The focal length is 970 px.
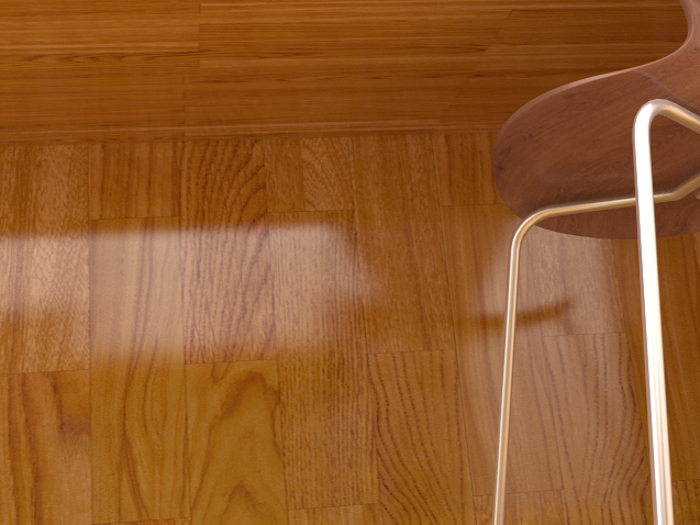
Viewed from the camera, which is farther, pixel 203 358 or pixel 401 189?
pixel 401 189

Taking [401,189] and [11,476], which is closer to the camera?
[11,476]

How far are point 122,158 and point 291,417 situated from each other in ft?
1.33

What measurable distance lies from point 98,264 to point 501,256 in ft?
1.76

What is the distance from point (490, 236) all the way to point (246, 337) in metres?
0.36

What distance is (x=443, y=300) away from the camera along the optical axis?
130cm

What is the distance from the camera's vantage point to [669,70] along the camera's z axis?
764 millimetres

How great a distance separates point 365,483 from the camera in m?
1.23

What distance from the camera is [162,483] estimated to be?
1.19 meters

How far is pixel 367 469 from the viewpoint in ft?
4.04

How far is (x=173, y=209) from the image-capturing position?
1.27 metres

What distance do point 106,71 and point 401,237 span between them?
0.46 m

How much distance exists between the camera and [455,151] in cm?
136

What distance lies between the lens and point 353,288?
50.6 inches

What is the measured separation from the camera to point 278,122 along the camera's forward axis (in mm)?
1260

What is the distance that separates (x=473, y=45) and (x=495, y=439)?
50cm

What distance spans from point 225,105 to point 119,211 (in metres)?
0.21

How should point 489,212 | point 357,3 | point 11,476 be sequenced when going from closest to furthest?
point 357,3 < point 11,476 < point 489,212

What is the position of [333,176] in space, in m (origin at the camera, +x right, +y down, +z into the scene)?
(-0.02, -0.12, 1.32)

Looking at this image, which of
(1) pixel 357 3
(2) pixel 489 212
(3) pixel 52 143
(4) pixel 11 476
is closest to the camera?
(1) pixel 357 3

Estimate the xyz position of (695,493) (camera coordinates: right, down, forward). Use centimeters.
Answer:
(44, 30, 129)

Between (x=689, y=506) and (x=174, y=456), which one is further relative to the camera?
(x=689, y=506)

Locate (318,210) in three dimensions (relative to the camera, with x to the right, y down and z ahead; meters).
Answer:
(-0.04, -0.07, 1.30)
